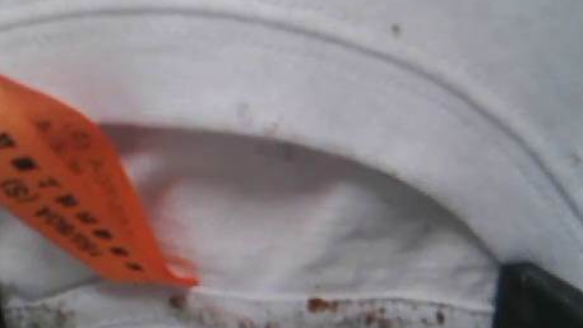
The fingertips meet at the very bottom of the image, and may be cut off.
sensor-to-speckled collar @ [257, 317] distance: 12 cm.
